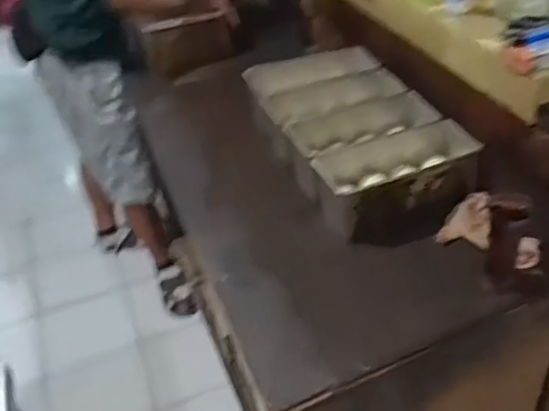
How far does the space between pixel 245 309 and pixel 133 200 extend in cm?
113.4

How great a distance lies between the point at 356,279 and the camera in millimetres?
1082

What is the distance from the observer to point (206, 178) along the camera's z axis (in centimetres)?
147.3

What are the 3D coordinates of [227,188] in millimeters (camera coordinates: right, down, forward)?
(-106, -37, 1429)

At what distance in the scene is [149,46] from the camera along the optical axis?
1.894 meters

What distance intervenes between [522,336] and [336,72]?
106.5 cm

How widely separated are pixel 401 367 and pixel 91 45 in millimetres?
1385

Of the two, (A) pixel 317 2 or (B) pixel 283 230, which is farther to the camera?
(A) pixel 317 2

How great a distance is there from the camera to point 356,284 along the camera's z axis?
3.544 feet

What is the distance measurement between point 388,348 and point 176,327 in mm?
1242

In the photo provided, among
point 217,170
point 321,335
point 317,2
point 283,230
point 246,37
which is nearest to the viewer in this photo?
point 321,335

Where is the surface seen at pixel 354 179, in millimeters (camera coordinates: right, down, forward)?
(177, -55, 1250)

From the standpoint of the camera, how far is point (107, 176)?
6.724 feet

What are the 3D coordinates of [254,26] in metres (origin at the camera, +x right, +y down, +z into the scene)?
(-0.069, -0.766, 2.575)

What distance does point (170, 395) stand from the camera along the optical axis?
194.0cm

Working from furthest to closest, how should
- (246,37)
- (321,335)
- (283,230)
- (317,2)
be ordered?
1. (246,37)
2. (317,2)
3. (283,230)
4. (321,335)

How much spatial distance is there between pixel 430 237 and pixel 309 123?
53.5 centimetres

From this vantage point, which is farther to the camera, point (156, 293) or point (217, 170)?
point (156, 293)

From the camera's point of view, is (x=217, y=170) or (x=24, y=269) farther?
(x=24, y=269)

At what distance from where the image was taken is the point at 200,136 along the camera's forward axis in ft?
5.063

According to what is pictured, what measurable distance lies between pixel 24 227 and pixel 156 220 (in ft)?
2.028

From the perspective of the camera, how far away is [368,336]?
104.4 cm

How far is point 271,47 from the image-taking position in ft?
8.535
